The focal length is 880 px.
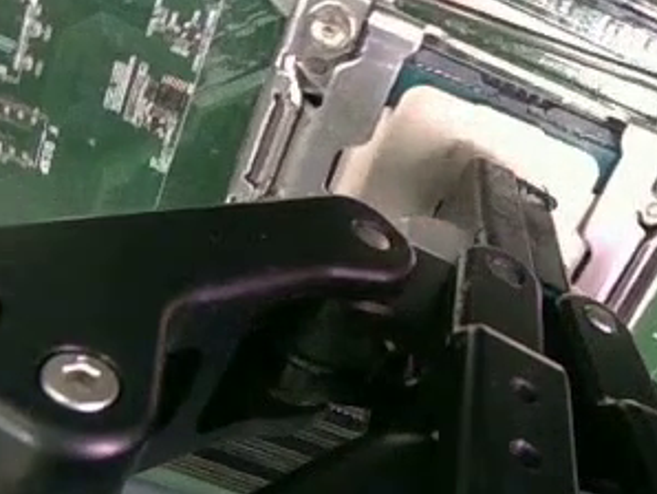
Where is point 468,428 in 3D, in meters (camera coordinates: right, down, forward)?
(0.013, 0.017, 0.081)

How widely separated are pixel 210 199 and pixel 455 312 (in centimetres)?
7.9

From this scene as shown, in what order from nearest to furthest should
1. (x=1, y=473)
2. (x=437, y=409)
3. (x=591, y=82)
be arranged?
(x=1, y=473), (x=437, y=409), (x=591, y=82)

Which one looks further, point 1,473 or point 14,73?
point 14,73

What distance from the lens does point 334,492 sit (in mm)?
77

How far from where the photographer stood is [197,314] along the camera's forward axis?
0.290 ft

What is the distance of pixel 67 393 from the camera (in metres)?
0.071

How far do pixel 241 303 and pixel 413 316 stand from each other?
0.096 ft

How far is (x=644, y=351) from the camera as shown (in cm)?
17.9

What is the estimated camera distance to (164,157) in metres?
0.173

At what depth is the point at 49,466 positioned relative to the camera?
68mm

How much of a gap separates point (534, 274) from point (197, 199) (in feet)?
0.247

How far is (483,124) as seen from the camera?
0.504 feet

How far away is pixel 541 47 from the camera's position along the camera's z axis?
15.2cm

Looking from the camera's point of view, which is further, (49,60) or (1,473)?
(49,60)

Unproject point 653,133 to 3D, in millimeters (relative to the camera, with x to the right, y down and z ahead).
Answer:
(59, -21, 154)

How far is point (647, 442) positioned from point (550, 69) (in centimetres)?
8.1

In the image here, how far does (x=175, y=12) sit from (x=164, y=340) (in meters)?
0.095

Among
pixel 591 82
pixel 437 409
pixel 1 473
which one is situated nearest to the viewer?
pixel 1 473

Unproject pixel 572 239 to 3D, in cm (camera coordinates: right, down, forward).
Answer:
(4.7, -0.1, 16.3)

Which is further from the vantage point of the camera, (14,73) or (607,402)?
(14,73)

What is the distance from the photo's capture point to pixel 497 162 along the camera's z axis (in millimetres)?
164
